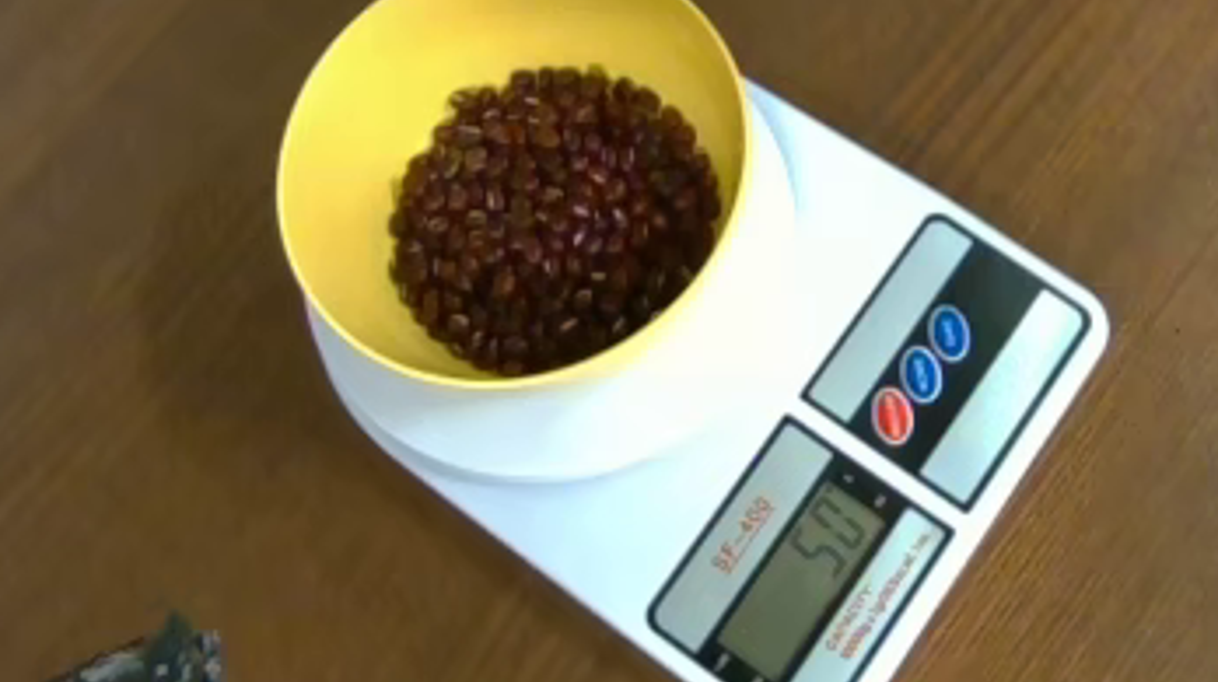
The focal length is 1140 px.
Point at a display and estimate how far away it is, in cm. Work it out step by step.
Position in the image: (824, 547)
Edge pixels: (746, 660), (856, 502)
Size in pixels = sqrt((856 - 746)^2 + (660 - 502)^2) = 193 px
Real size ≈ 5.1 cm
Depth = focal length * real size / size in pixels = 1140 * 5.1 / 193 = 30.1 cm
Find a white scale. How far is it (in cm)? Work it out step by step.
Position in the image: (824, 442)
Edge pixels: (550, 577), (843, 138)
Size in pixels = sqrt((843 - 550)^2 + (577 - 138)^2) = 528 px
Real size ≈ 15.2 cm
Depth = focal length * real size / size in pixels = 1140 * 15.2 / 528 = 32.8 cm
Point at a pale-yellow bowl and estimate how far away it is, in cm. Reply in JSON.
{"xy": [516, 8], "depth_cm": 31.6}
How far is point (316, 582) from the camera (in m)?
0.337
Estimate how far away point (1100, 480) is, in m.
0.324
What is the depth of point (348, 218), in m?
0.304
